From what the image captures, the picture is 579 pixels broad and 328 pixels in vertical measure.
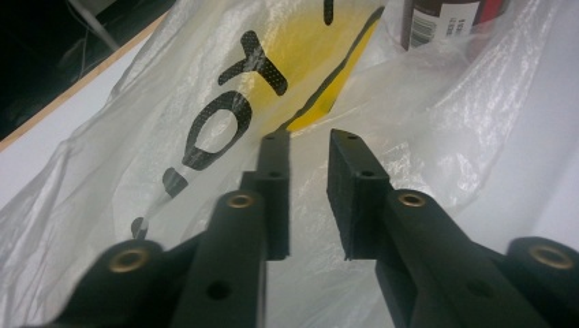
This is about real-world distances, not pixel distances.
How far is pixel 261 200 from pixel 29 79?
1788mm

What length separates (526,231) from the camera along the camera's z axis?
6.08 inches

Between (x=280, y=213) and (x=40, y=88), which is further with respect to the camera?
(x=40, y=88)

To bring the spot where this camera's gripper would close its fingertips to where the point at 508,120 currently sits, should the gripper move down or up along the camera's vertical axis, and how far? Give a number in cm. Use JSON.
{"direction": "up", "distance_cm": 3.4}

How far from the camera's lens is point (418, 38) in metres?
0.20

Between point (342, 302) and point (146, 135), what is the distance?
20.5cm

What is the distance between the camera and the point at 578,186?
16.0 cm

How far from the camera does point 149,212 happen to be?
220 mm

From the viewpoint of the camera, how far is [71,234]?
0.23 meters

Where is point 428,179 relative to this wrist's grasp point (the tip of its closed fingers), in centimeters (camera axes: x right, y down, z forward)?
(7.5, 0.3, 6.8)

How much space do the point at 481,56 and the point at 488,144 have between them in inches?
2.74

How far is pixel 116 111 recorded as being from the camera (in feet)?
0.93

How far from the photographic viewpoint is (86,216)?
0.23 meters

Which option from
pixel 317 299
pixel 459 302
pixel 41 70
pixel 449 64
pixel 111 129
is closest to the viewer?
pixel 459 302

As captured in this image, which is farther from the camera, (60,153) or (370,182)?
(60,153)

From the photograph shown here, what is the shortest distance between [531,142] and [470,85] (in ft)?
0.18

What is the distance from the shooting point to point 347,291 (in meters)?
0.16

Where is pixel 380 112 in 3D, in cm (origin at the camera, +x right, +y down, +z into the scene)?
(6.6, -3.6, 21.3)

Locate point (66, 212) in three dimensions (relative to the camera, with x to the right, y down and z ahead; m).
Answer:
(-0.179, 0.040, 0.236)

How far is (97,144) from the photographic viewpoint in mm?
269

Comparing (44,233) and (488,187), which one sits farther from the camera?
(44,233)

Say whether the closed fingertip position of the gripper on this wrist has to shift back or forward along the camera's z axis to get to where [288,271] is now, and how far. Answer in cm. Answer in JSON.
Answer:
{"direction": "forward", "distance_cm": 6.1}

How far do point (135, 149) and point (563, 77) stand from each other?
12.67 inches

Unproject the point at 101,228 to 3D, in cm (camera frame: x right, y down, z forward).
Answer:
(-14.1, 4.9, 22.1)

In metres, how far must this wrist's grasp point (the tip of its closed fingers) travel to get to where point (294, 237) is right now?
0.08

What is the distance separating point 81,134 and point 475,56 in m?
0.34

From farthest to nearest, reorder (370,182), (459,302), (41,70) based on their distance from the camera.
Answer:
(41,70) → (370,182) → (459,302)
